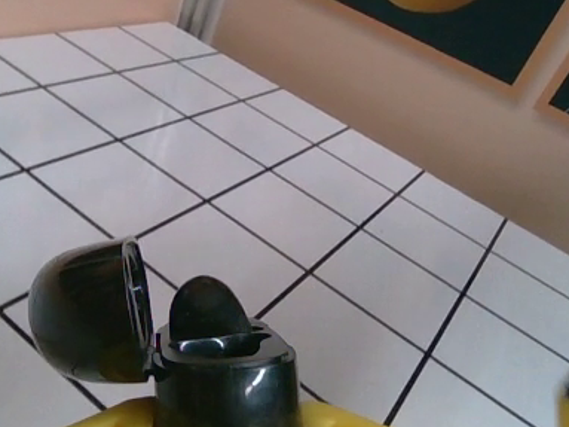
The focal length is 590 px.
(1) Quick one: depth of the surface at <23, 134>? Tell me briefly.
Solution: Maybe 45.1 centimetres.
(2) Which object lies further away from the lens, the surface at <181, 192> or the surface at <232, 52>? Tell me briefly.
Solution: The surface at <232, 52>.
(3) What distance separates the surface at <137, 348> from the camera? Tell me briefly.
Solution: 7.6 centimetres, roughly.
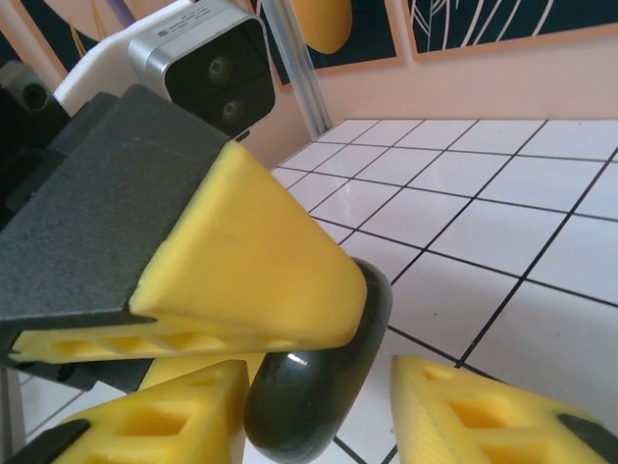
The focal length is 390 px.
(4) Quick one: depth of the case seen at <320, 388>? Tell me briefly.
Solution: Maybe 7.1 centimetres.
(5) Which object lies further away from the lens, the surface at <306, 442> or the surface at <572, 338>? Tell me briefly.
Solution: The surface at <572, 338>.
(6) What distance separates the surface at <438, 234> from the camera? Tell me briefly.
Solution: 41.5 centimetres, roughly.
